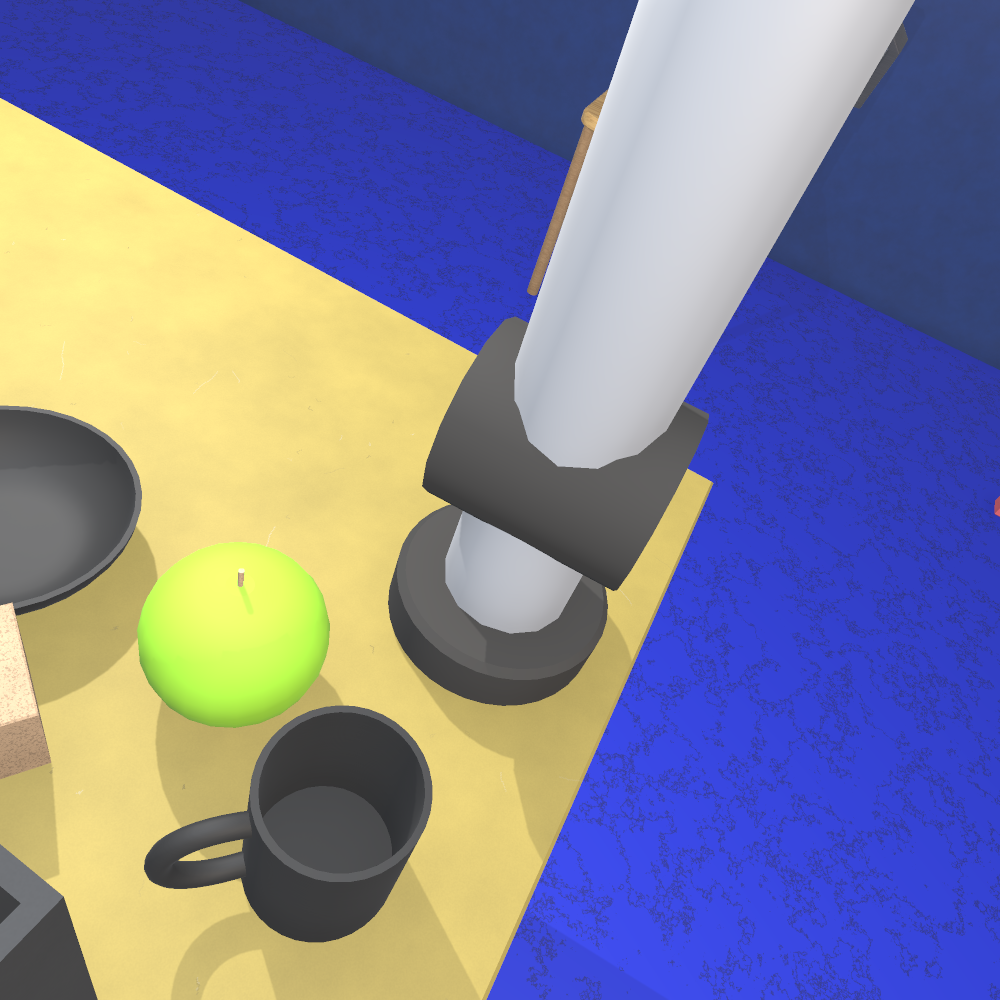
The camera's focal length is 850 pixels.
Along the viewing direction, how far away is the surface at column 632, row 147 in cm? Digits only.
25.1
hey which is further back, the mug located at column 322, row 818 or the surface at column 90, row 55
surface at column 90, row 55
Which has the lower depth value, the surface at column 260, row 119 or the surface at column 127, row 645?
surface at column 127, row 645
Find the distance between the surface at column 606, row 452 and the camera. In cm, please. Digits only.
33.6
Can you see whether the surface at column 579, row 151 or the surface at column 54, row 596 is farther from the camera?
surface at column 579, row 151
